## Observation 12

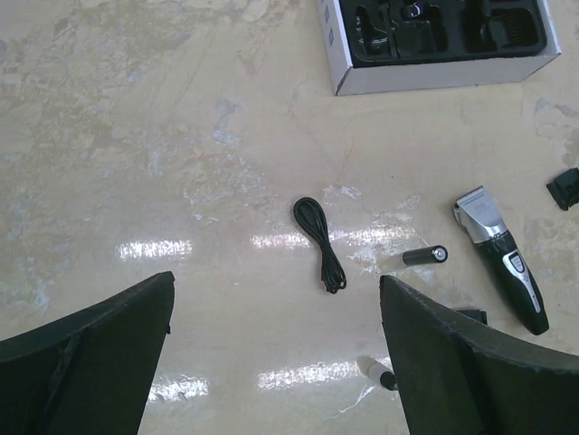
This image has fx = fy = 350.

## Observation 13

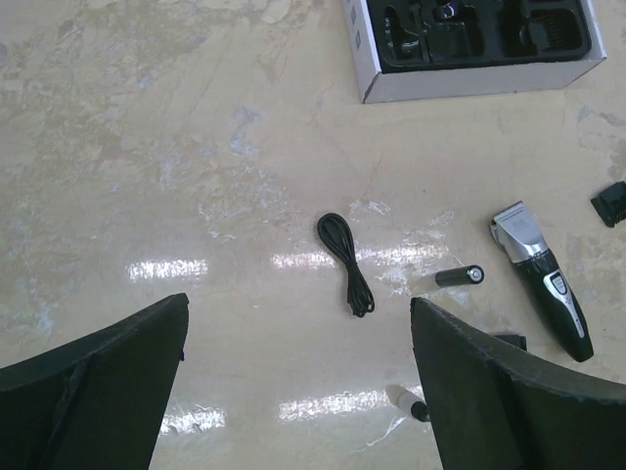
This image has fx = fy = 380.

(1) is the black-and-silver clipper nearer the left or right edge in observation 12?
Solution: right
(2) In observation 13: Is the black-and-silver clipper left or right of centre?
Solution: right
